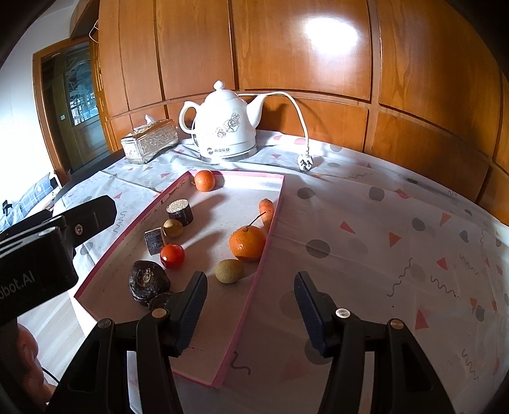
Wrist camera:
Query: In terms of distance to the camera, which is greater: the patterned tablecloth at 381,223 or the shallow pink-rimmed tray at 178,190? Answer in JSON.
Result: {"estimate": "shallow pink-rimmed tray"}
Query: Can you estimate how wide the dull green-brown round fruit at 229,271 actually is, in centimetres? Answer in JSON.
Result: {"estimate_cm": 3.0}
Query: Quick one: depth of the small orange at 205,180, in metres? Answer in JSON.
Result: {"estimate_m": 0.320}
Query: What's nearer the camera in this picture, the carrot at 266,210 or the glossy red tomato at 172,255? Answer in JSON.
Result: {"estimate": "glossy red tomato"}
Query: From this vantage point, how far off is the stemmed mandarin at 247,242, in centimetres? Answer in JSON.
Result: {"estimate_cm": 20.0}
